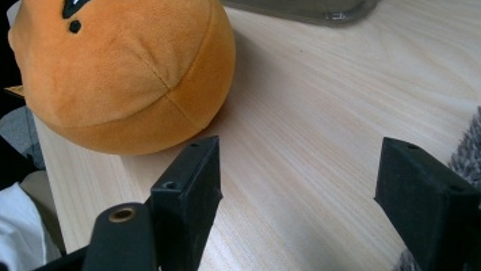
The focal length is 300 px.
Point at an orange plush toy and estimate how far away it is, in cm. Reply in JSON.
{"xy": [122, 42], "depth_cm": 12.9}
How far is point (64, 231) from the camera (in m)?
0.188
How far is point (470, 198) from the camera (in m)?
0.066
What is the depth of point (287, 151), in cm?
17.5
